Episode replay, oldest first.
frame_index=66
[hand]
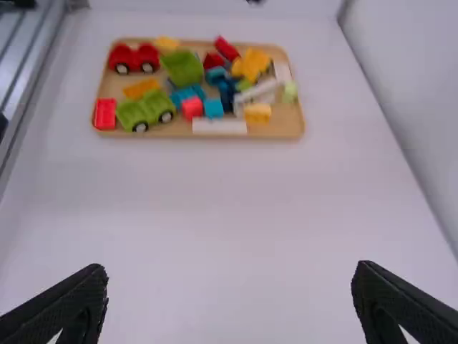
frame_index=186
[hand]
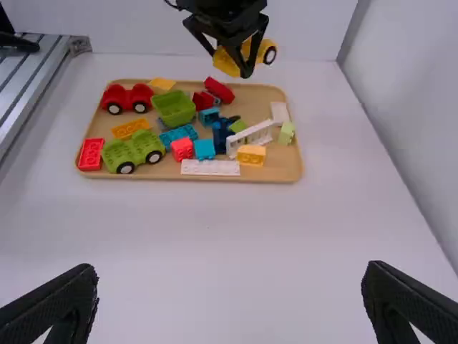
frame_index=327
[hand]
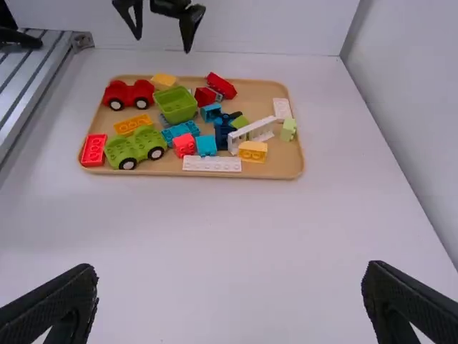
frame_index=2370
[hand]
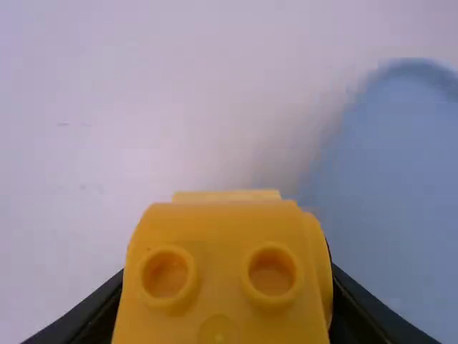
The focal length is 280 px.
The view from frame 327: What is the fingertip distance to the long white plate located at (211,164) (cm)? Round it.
37

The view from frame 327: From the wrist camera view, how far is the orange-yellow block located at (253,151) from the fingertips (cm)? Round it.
39

